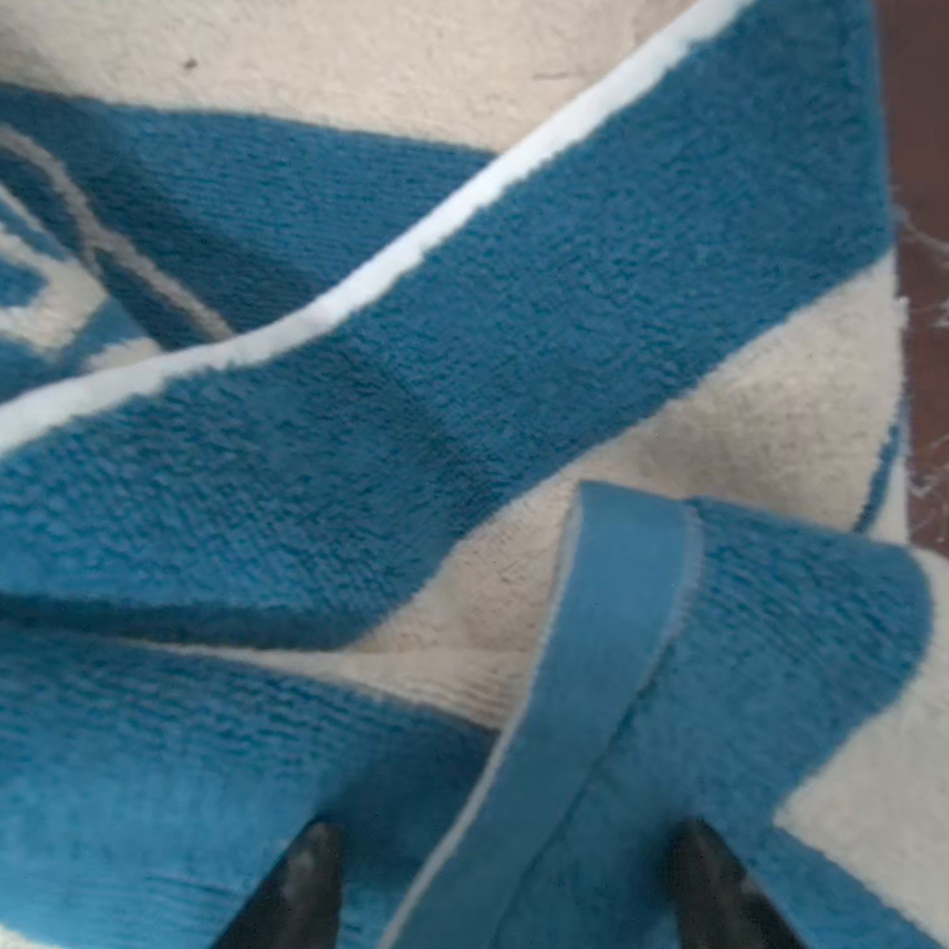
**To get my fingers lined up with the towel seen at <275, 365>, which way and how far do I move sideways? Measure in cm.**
3.8 cm to the left

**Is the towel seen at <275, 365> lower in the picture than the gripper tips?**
no

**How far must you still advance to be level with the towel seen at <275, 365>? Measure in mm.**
44 mm

